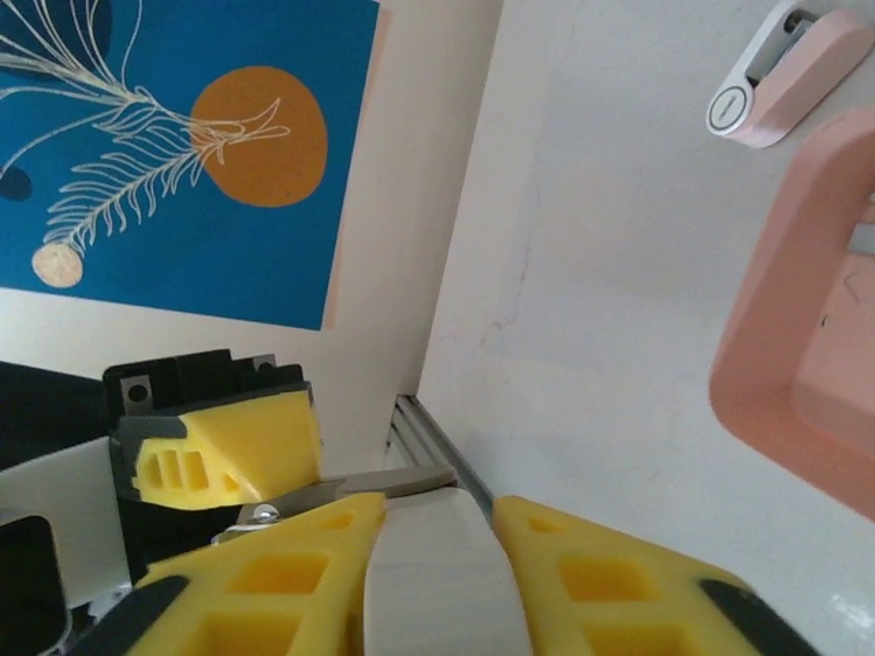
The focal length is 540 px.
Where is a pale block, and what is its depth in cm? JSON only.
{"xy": [445, 581], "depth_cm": 6.1}
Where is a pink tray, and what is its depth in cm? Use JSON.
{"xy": [793, 369], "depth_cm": 23.7}
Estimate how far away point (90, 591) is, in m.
0.170
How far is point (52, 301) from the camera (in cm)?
61.1
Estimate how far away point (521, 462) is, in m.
0.446
